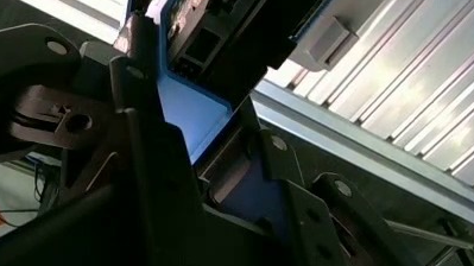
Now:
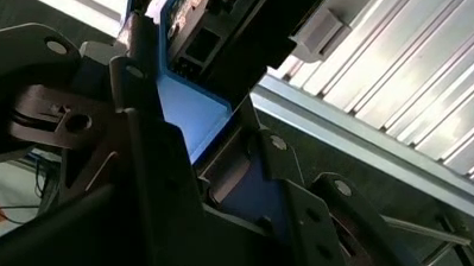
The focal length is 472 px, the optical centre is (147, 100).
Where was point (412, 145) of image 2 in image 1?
[420, 155]
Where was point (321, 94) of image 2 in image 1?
[326, 103]
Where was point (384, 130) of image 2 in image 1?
[390, 140]
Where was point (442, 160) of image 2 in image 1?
[450, 171]
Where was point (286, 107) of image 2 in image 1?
[289, 116]
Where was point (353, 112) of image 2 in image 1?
[359, 121]
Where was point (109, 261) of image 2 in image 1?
on the gripper
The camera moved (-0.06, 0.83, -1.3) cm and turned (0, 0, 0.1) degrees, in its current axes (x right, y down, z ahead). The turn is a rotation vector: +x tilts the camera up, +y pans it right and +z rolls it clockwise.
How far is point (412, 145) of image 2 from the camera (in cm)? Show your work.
Same point in image 1: (420, 155)
Lens distortion: small
With the camera's turn undone = (420, 155) rotated by (0, 0, -0.1) degrees = (420, 155)
Shift in y = 155 - 145 = 10 px
Pixels from centre = 155 - 100 = 55 px
Depth = (focal length × move down - pixels from centre × move ahead) / shift = (472 × 0.83 - 55 × (-1.3)) / 10 = (391.76 - (-71.5)) / 10 = 463.26 / 10 = 46.3 cm
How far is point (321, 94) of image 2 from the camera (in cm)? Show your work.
Same point in image 1: (326, 103)
Lens distortion: small
With the camera's turn undone = (326, 103) rotated by (0, 0, -0.1) degrees = (326, 103)
Shift in y = 103 - 94 = 9 px, too small to triangulate
Depth by eye ≈ 44.3 cm
